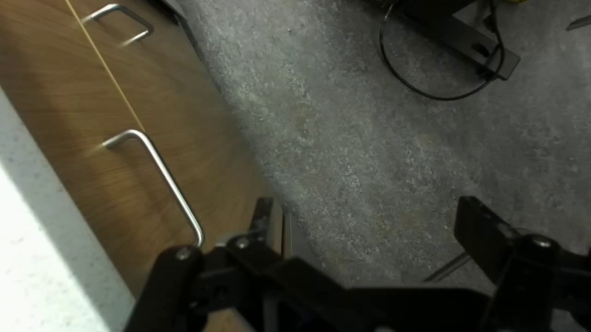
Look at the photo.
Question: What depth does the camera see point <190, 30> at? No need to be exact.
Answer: around 93 cm

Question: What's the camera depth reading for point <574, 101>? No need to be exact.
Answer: around 100 cm

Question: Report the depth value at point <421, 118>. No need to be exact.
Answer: around 99 cm

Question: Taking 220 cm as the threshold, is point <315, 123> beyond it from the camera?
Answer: no

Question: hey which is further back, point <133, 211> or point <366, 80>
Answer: point <366, 80>

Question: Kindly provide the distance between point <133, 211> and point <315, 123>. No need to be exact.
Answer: around 77 cm

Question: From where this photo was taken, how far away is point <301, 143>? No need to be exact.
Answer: around 99 cm

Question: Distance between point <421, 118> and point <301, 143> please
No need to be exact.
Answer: around 36 cm

